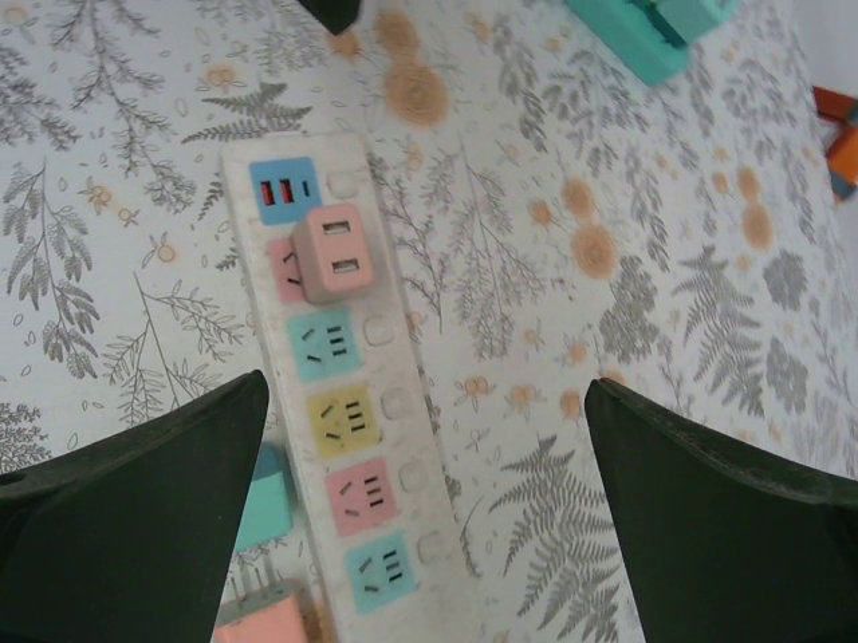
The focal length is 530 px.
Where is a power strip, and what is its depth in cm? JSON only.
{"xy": [341, 367], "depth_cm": 28.2}
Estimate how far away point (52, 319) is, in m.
0.258
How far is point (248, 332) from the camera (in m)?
0.294
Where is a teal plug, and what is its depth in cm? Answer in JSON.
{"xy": [266, 519], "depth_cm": 26.4}
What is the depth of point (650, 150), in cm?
43.4
